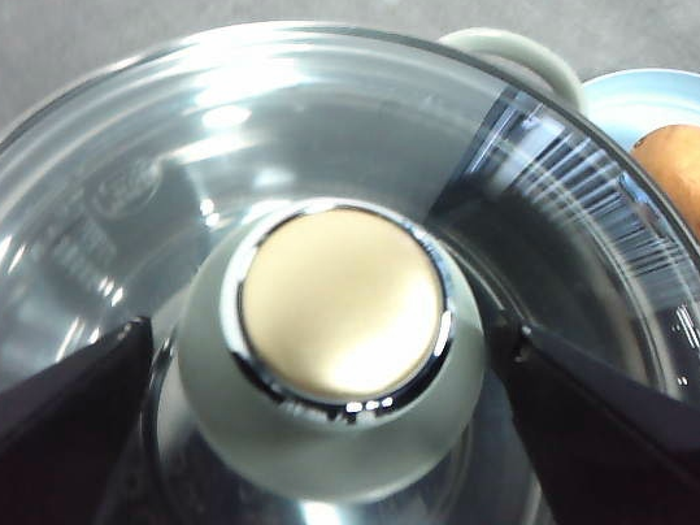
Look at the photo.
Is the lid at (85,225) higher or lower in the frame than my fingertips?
higher

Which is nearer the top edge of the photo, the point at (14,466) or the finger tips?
the finger tips

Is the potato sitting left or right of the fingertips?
right

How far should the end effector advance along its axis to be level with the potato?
180mm

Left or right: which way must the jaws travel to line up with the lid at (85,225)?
left

